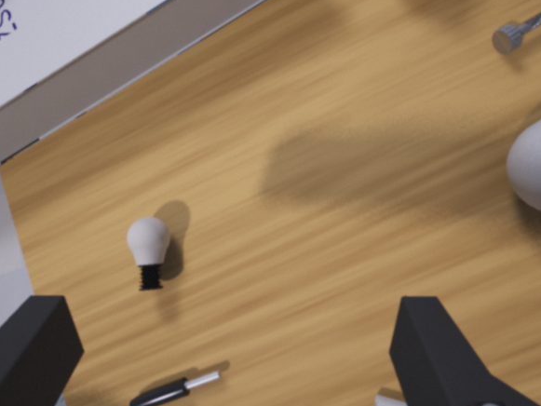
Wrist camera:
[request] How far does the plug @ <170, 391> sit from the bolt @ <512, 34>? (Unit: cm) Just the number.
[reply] 22.1
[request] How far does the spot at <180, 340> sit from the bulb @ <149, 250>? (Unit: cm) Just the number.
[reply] 4.8
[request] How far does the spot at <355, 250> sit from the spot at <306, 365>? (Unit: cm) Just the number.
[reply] 5.7
